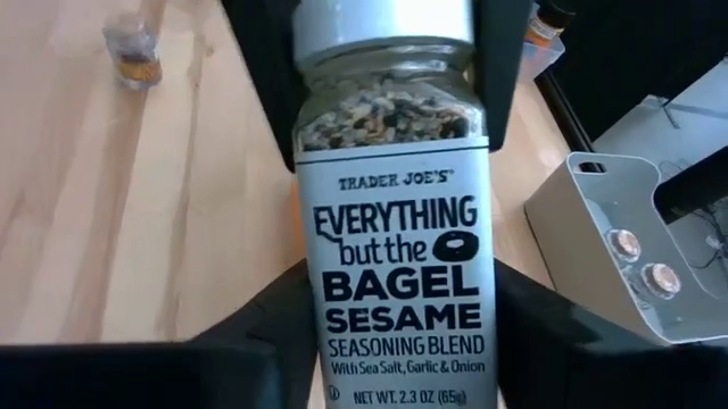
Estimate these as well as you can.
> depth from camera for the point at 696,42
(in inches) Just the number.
57.0
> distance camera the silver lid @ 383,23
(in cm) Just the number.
7.1
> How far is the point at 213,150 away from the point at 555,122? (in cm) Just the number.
47.5
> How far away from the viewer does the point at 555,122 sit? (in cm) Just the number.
54.6
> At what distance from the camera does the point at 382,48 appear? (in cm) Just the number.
7.4
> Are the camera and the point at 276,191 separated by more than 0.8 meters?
nope
